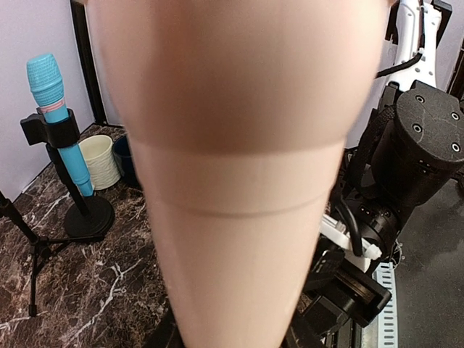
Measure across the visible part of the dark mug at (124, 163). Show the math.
Actual size ~ 10.6 cm
Opposite edges: (118, 138), (131, 186)
Apparent size = sqrt((131 - 118)**2 + (186 - 138)**2) = 50 px
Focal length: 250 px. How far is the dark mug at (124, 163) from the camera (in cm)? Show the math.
Distance from the camera = focal length * actual size / apparent size = 250 * 10.6 / 50 = 53.0 cm
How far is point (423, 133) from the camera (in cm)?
10.5
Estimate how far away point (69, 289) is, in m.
0.33
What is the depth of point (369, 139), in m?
0.20
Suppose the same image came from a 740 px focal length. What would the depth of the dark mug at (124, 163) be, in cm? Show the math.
Distance from the camera = focal length * actual size / apparent size = 740 * 10.6 / 50 = 156.9 cm
